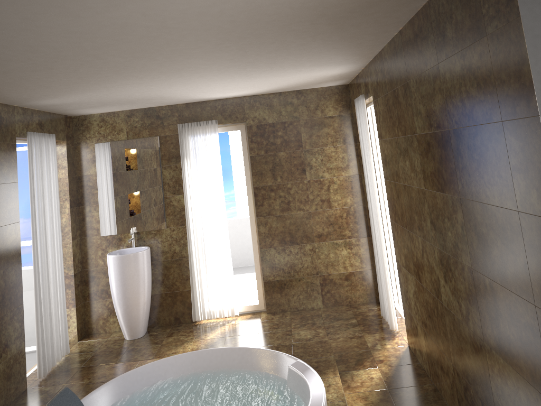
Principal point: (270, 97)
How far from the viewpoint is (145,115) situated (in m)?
5.47

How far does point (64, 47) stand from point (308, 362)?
2.96m

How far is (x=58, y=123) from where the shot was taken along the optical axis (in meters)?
5.11

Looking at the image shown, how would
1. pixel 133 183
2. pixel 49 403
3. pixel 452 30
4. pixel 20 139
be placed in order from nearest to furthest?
pixel 452 30 → pixel 49 403 → pixel 20 139 → pixel 133 183

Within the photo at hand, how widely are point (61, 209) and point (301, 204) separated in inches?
107

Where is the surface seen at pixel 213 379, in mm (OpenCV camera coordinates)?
(-446, 2210, 3588)

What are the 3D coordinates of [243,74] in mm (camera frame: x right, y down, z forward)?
(-239, -207, 4086)

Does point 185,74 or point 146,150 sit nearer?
point 185,74

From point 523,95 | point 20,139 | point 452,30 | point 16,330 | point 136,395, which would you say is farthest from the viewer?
point 20,139

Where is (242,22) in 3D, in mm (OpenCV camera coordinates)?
(-157, -415, 2531)

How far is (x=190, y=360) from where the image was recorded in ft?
12.4

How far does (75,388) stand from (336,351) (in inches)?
88.7

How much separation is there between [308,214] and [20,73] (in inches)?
134

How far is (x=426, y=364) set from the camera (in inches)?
136

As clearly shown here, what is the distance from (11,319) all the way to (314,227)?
10.0ft

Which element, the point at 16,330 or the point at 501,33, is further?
the point at 16,330

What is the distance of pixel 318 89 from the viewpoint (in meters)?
5.46

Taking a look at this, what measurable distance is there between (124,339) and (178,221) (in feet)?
4.33

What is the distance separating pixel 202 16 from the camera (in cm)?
234

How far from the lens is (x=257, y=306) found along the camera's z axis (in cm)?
527

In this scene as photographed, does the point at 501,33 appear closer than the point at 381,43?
Yes

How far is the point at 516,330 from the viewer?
1.93m

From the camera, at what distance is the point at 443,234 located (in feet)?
8.90
